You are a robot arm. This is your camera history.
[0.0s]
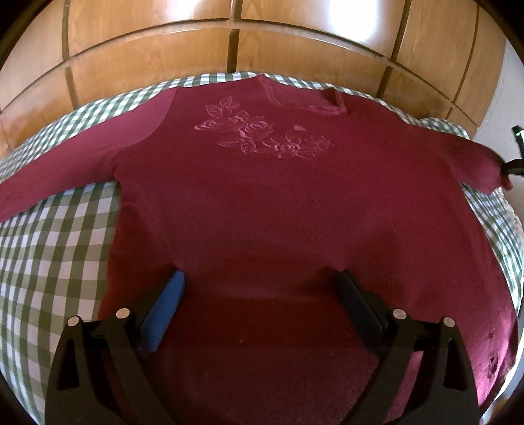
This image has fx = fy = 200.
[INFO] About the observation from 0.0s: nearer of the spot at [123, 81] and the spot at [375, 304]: the spot at [375, 304]
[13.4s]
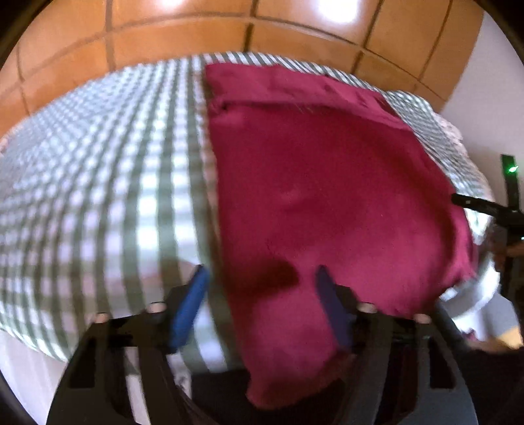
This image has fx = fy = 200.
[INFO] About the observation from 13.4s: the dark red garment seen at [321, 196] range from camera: 174 mm
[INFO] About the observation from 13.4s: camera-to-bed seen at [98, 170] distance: 163 mm
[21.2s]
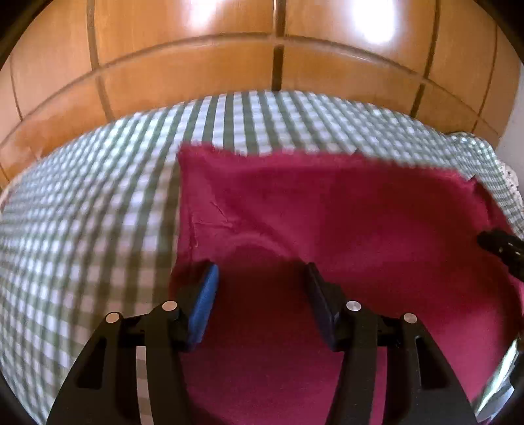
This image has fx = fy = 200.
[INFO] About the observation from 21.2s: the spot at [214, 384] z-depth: 82 mm
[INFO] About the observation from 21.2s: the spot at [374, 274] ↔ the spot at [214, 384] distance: 125 mm
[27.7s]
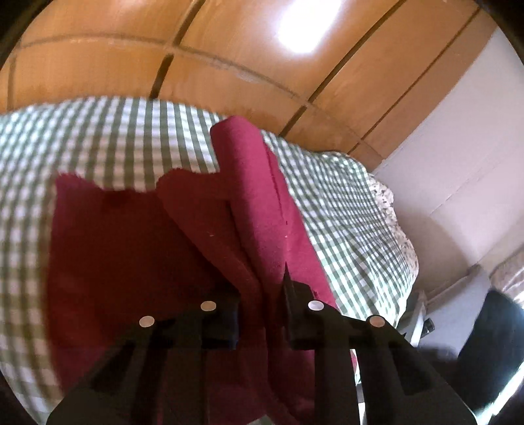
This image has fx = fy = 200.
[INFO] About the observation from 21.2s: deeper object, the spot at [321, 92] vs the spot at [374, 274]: the spot at [321, 92]
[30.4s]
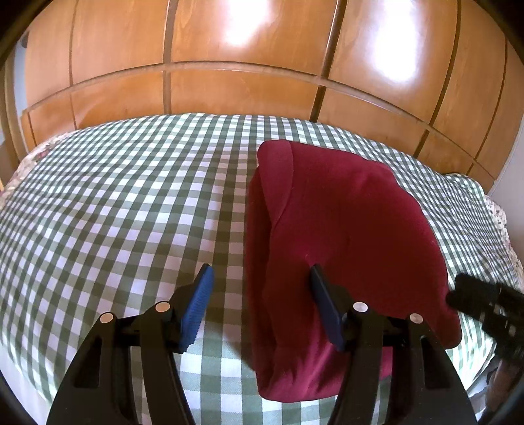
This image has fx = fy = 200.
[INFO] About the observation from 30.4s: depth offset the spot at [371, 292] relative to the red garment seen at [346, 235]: -31 mm
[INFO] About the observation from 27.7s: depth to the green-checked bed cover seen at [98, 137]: 209 mm
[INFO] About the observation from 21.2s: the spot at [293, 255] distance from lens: 128 mm
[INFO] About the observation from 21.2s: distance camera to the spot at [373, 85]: 337 mm
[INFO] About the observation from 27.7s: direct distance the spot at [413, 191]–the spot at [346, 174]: 564 mm
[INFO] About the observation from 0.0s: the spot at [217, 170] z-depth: 138 mm
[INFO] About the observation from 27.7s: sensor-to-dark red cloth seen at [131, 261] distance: 153 mm
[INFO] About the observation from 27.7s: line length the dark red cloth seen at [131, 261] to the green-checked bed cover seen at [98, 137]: 210 mm
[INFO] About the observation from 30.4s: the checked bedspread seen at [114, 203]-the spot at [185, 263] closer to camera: the spot at [185, 263]
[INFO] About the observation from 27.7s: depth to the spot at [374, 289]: 346 mm
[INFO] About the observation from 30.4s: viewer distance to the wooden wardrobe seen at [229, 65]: 374 mm
